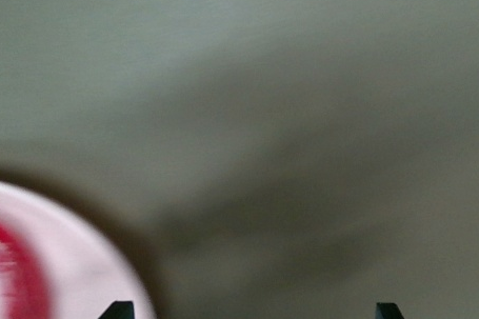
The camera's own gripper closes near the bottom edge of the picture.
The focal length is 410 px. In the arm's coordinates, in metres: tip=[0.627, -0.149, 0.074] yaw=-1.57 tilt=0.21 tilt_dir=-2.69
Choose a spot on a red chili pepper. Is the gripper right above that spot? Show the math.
Red chili pepper: pixel (17, 278)
Spot straight below the gripper: (252, 224)
Error right in the picture ~ -0.131 m
Error up in the picture ~ -0.018 m
Picture right, in the arm's axes = (cos(yaw), sin(yaw)) = (cos(-1.57), sin(-1.57)) = (0.001, -1.000)
Picture up, in the arm's axes = (-sin(yaw), cos(yaw)) = (1.000, 0.001)
Move = error right * picture right + error up * picture up = -0.131 * (0.001, -1.000) + (-0.018) * (1.000, 0.001) = (-0.018, 0.131) m
New position = tip + move = (0.627, -0.149) + (-0.018, 0.131) = (0.609, -0.018) m
Length of the move = sqrt((-0.018)**2 + 0.131**2) = 0.132 m
Lined up (within 0.02 m)? 0.132 >= 0.02, so no
